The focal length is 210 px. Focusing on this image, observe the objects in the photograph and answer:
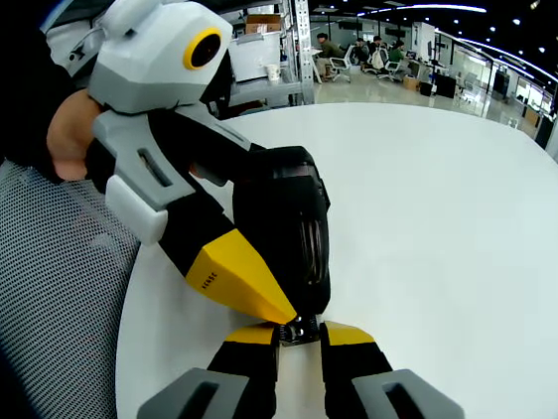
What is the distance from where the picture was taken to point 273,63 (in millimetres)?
914

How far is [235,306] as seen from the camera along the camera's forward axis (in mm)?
78

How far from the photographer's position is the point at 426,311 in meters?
0.106

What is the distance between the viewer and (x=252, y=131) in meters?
0.341

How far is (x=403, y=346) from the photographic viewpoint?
0.310 ft

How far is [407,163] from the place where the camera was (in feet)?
0.740

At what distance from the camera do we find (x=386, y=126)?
306 millimetres

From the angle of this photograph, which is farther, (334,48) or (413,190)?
(334,48)

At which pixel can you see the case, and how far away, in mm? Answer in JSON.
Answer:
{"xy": [288, 213], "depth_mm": 95}

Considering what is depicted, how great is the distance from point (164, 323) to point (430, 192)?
0.283 metres

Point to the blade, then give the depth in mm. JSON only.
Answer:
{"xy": [301, 328], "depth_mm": 105}

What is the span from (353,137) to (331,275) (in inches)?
8.68

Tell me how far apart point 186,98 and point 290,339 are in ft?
0.526

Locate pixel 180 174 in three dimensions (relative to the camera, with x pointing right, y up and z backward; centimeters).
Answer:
(-4.3, 1.6, -8.3)

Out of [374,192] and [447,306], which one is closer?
[447,306]

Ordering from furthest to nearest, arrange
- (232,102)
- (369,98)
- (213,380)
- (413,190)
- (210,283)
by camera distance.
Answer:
(369,98), (232,102), (413,190), (210,283), (213,380)

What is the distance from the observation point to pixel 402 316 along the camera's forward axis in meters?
0.109

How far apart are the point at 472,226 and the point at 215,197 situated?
277mm

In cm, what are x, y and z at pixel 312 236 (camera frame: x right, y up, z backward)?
(1.5, -1.2, -9.4)
